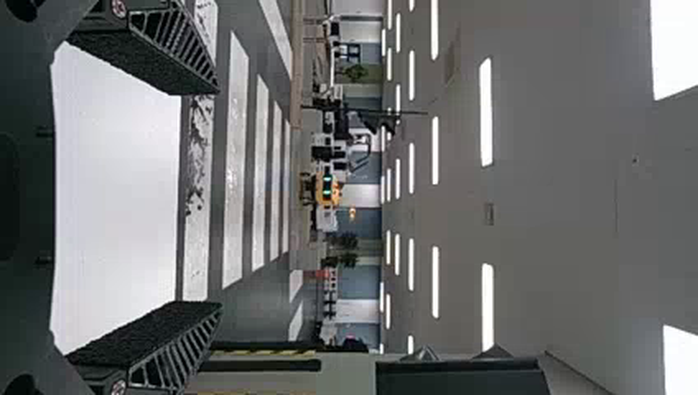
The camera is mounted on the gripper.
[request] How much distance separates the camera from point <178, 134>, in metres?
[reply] Approx. 2.170 m
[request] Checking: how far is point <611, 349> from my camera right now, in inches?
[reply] Approx. 87.5 in
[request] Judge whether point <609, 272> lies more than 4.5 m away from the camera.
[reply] No
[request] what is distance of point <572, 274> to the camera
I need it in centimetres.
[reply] Approx. 262.9 cm
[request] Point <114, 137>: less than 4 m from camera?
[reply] Yes
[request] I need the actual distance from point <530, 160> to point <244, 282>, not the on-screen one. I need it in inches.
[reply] Approx. 119.3 in
